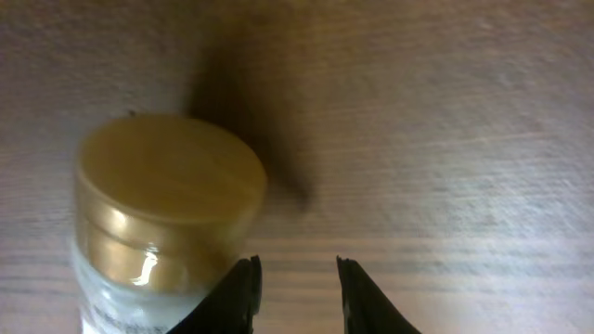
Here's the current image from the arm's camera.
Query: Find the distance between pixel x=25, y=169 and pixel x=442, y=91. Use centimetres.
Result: approx. 16.4cm
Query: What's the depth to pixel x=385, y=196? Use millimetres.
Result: approx. 108mm
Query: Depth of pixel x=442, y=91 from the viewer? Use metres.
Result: approx. 0.091m
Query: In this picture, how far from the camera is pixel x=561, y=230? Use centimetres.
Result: approx. 10.5cm
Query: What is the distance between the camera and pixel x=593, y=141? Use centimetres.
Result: approx. 9.1cm
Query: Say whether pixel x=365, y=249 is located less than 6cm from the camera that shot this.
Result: no
